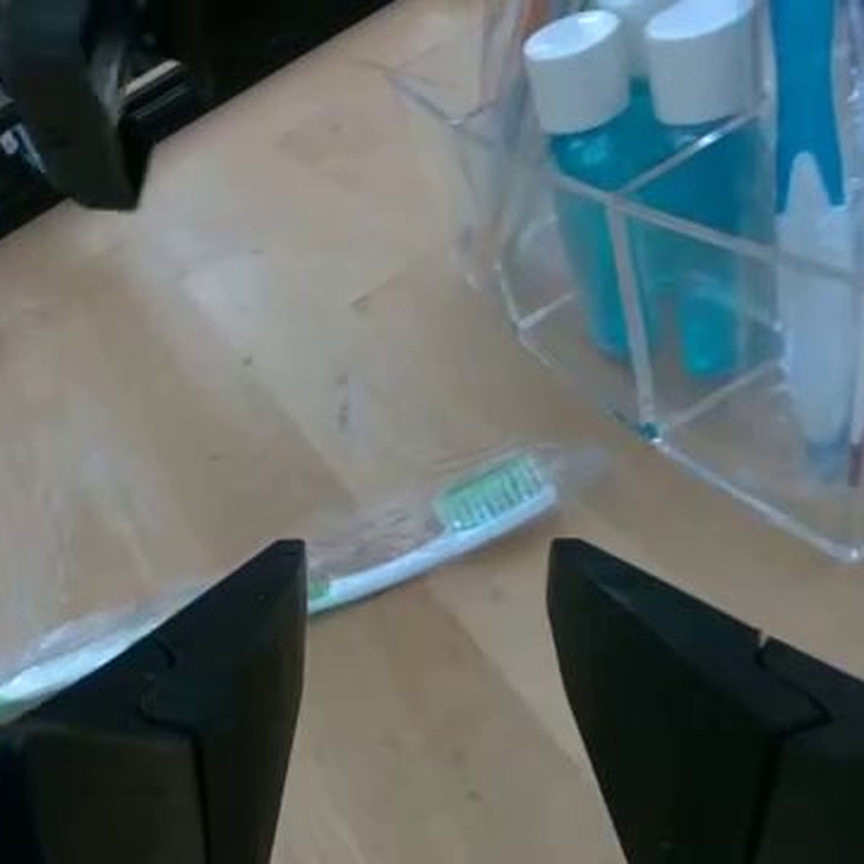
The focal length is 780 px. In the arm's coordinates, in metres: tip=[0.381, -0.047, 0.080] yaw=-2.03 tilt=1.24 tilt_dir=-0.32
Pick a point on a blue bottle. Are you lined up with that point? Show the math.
Blue bottle: at (702, 37)
Spot straight below the gripper: (558, 804)
Gap right in the image ~ 0.073 m
Gap up in the image ~ 0.104 m
Image right, in the arm's axes = (cos(yaw), sin(yaw)) = (cos(-2.03), sin(-2.03)) = (-0.443, -0.896)
Image up, in the arm's axes = (-sin(yaw), cos(yaw)) = (0.896, -0.443)
Move = gap right * image right + gap up * image up = 0.073 * (-0.443, -0.896) + 0.104 * (0.896, -0.443) = (0.061, -0.111) m
Goal = tip + move = (0.381, -0.047) + (0.061, -0.111) = (0.442, -0.158) m
Length of the move = sqrt(0.061**2 + (-0.111)**2) = 0.127 m
Lined up (within 0.02 m)? 0.127 >= 0.02, so no
